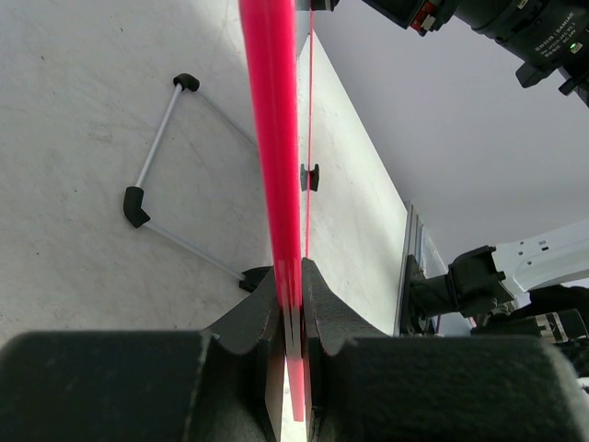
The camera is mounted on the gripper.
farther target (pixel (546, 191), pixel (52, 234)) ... pixel (546, 191)
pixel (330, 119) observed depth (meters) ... 0.592
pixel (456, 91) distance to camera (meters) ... 0.716
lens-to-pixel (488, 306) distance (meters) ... 0.533
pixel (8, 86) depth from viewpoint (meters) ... 0.180
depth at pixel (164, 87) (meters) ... 0.271
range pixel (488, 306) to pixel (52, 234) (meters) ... 0.550
